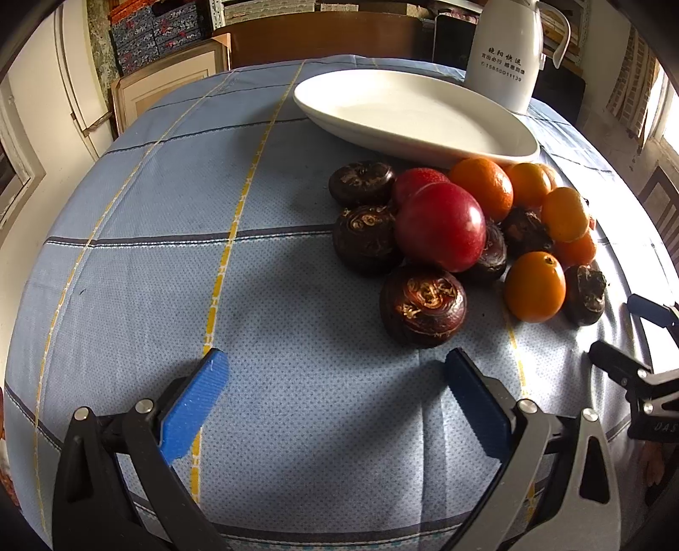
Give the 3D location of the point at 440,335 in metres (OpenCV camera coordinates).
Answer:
(0.044, 0.024, 0.101)

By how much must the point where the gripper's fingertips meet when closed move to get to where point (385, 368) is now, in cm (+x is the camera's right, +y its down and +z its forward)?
(2.3, 0.5, -2.0)

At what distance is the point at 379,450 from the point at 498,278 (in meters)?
0.106

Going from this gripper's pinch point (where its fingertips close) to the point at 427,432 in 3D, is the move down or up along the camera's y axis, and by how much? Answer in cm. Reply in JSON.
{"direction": "down", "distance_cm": 3.1}

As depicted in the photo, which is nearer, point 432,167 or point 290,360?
point 290,360

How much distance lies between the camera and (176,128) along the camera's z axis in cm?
25.6

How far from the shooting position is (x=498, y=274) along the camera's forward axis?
12.0cm

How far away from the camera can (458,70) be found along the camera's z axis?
453mm

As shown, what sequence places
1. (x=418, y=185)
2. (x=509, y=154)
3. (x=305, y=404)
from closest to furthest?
(x=305, y=404)
(x=418, y=185)
(x=509, y=154)

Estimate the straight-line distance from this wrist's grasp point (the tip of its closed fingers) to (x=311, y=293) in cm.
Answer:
3.0

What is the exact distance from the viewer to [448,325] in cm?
10.1

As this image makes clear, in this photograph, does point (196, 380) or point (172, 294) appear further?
point (172, 294)

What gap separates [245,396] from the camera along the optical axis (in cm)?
10.3

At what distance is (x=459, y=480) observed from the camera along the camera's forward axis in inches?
3.10

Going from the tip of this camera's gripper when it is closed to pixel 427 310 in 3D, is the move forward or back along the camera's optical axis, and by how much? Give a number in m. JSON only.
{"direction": "back", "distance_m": 0.027}

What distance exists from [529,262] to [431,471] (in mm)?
108

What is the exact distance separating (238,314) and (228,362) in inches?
1.01

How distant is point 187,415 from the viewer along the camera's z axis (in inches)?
2.74

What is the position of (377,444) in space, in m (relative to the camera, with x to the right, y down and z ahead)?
(0.018, 0.069, 0.092)

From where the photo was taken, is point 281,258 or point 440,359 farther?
point 281,258

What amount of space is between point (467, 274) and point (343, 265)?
0.217ft

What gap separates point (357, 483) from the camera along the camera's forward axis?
0.082m

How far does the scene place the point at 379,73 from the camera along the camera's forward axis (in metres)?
0.273

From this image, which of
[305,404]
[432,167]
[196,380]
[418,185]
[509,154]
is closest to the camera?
[196,380]

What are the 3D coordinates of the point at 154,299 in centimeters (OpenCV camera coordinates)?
(-10.8, 1.2, 12.9)

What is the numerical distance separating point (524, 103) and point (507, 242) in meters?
0.428

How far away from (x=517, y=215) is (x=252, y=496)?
21.1cm
